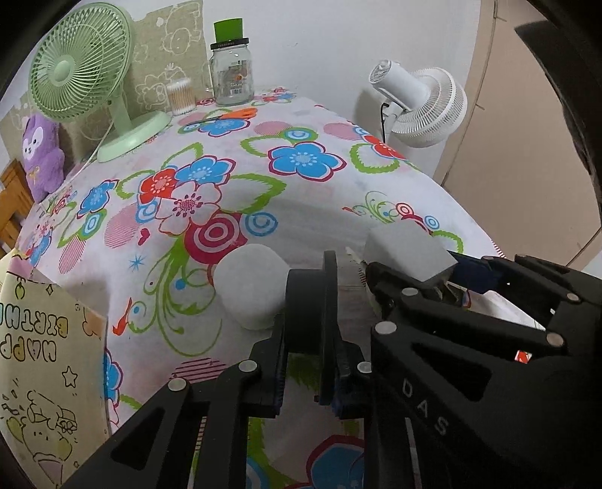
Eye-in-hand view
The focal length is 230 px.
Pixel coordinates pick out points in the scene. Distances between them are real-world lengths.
What's the length of the vector from the spot at x=174, y=161 to the spot at x=415, y=203?
283 mm.
What's the length of the vector from the spot at x=177, y=256 to the spot at x=226, y=151?
156 mm.
What's the length of the vector from the spot at x=298, y=129 to the spot at x=301, y=390?
302 mm.
From the camera's point of view, which is nearer: the spot at x=226, y=151 or the spot at x=301, y=390?
The spot at x=301, y=390.
Between the spot at x=415, y=203 and the spot at x=298, y=129, how much farther out is the latter?
80 mm.
Give the depth of the spot at x=174, y=161 relative to the camera.
241 mm.
How far into the scene is the spot at x=324, y=94, counting from the camera?
545 mm.
